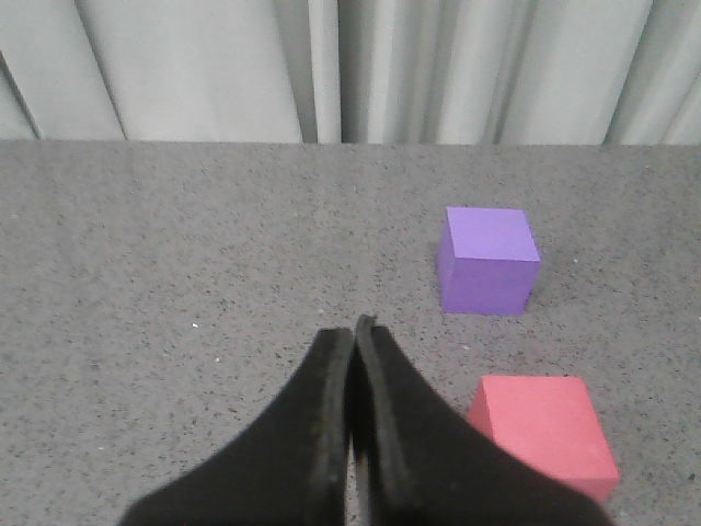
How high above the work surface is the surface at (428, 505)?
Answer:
approx. 257 mm
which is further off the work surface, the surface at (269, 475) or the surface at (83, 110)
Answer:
the surface at (269, 475)
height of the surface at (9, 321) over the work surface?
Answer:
approx. 0 mm
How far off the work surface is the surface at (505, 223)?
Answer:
approx. 60 mm
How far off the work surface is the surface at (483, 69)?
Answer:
approx. 84 mm
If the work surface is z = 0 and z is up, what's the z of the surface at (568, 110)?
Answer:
approx. 38 mm
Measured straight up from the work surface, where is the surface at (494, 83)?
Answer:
approx. 64 mm
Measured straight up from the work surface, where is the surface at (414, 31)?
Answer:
approx. 116 mm
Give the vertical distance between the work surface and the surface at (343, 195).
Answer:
approx. 0 mm
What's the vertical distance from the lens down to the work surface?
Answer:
approx. 316 mm
